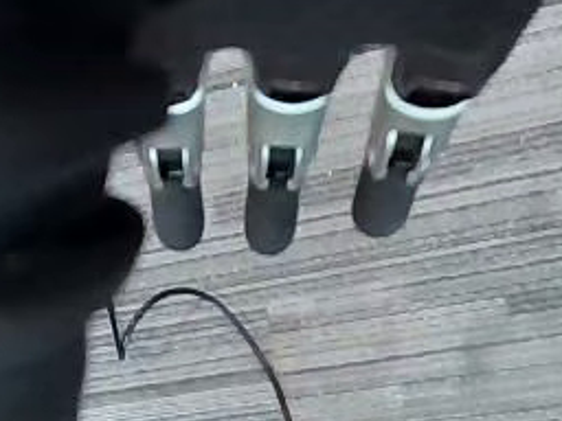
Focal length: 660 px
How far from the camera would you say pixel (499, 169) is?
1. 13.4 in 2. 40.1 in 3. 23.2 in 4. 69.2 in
3
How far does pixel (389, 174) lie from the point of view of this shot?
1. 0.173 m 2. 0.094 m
1
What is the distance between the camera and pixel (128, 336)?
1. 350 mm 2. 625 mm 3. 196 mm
2
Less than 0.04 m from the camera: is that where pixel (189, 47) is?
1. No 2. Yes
1
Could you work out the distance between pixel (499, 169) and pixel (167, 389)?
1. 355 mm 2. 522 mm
1
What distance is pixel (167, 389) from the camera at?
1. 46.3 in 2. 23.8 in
2
